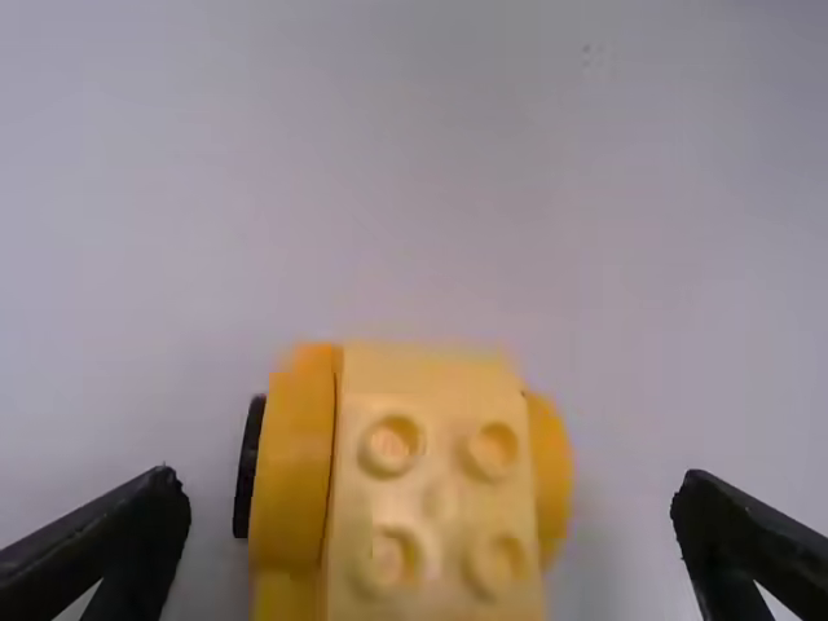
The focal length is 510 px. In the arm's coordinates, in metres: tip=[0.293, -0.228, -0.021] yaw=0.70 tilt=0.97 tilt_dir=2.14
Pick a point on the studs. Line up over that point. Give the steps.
Studs: pixel (392, 444)
Going straight down, the gripper lands at: (427, 498)
Error right in the image ≈ -0.010 m
Error up in the image ≈ 0.006 m
Image right, in the arm's axes = (cos(yaw), sin(yaw)) = (cos(0.70), sin(0.70)) = (0.765, 0.644)
Image up, in the arm's axes = (-sin(yaw), cos(yaw)) = (-0.644, 0.765)
Move = error right × image right + error up × image up = -0.010 × (0.765, 0.644) + 0.006 × (-0.644, 0.765) = (-0.012, -0.002) m
Goal = tip + move = (0.293, -0.228) + (-0.012, -0.002) = (0.281, -0.230) m
Length of the move = √((-0.012)² + (-0.002)²) = 0.012 m
Lined up before the move (within 0.02 m)? 0.012 < 0.02, so yes
